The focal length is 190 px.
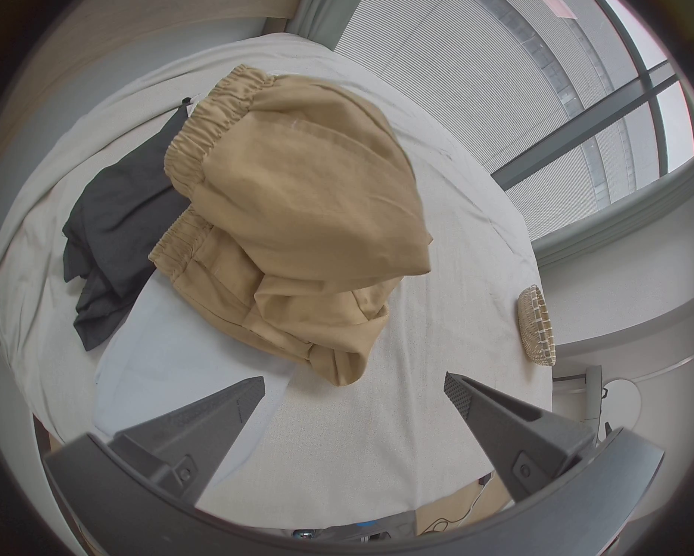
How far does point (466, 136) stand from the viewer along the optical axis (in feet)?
3.057

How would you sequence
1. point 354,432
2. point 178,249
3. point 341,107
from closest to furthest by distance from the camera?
point 341,107 < point 178,249 < point 354,432

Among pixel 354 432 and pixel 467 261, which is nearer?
pixel 354 432

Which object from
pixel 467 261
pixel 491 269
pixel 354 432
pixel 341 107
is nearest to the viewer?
pixel 341 107

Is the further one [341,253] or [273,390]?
[273,390]

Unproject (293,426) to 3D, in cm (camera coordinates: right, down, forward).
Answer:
(-5.4, 14.9, 16.1)

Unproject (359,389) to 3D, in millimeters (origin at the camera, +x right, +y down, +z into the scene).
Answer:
(14, 131, 206)

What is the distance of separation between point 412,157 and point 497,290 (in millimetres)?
428

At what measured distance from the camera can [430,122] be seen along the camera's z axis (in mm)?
713

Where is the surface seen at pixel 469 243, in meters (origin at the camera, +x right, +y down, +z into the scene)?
(0.314, -0.090, 0.442)

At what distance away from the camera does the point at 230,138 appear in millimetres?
81

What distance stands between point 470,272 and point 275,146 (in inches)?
18.04

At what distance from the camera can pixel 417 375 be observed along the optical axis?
0.251m

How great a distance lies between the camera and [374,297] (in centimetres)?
19.7

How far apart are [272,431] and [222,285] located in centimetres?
14.7

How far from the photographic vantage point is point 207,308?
137 mm

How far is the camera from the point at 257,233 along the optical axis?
0.341 feet

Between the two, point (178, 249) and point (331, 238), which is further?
point (178, 249)

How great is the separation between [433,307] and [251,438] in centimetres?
30.6

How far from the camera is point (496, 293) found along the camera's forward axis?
0.441m

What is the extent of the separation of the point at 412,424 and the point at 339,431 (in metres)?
0.112

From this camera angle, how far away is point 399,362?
24.3 cm

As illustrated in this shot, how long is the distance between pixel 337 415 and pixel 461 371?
0.247 meters
